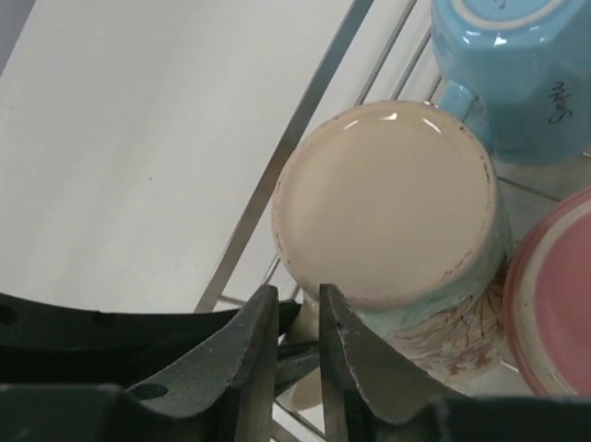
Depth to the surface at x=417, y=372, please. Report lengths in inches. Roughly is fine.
around 3 inches
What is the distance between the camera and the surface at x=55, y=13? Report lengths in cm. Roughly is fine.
around 59 centimeters
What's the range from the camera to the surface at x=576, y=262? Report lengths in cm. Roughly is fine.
around 15 centimeters
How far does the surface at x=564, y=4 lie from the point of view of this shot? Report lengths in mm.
around 171 millimeters
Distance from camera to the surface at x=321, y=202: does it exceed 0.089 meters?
yep
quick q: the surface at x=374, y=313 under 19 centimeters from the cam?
yep
